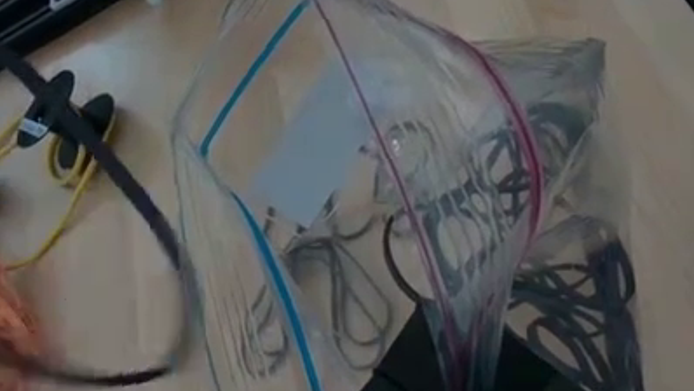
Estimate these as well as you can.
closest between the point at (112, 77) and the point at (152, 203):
point at (152, 203)
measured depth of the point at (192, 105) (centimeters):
44
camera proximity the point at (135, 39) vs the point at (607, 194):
point at (607, 194)
